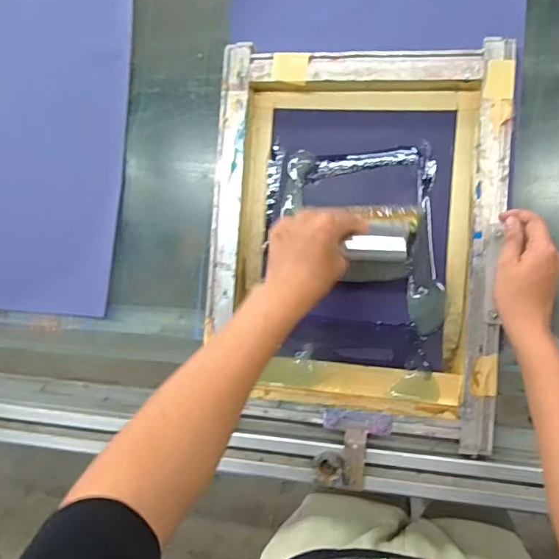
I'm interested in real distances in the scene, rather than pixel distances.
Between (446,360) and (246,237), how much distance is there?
31.2 centimetres

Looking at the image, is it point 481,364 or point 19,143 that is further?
point 19,143

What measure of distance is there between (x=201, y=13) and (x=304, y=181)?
0.279 meters

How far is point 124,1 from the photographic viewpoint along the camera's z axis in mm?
761

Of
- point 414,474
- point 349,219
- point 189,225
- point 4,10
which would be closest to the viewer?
point 349,219

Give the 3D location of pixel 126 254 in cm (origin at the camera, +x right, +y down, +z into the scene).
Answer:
(-21.4, -3.5, 74.2)

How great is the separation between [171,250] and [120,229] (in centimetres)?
8.3

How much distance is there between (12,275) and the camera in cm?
86.6

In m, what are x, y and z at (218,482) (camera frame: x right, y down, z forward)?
(-0.182, 0.642, 1.546)

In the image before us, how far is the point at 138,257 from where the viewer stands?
73.8 cm

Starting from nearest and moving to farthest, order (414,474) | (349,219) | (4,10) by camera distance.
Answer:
(349,219), (414,474), (4,10)

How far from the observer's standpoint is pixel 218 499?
1.552 meters

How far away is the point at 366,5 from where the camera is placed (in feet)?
2.196

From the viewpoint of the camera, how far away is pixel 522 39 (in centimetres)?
58.3

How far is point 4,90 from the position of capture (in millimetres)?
814

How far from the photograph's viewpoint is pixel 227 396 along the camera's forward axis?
0.414 m

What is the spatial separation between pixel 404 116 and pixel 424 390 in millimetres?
363

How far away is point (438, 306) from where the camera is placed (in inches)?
23.30

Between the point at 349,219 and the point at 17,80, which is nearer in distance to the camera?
the point at 349,219

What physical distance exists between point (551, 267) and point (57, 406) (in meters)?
0.714

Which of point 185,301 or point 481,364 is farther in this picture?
point 185,301

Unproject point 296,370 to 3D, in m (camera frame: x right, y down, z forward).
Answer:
(0.026, 0.121, 0.641)

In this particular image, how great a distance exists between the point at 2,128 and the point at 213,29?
0.376 metres
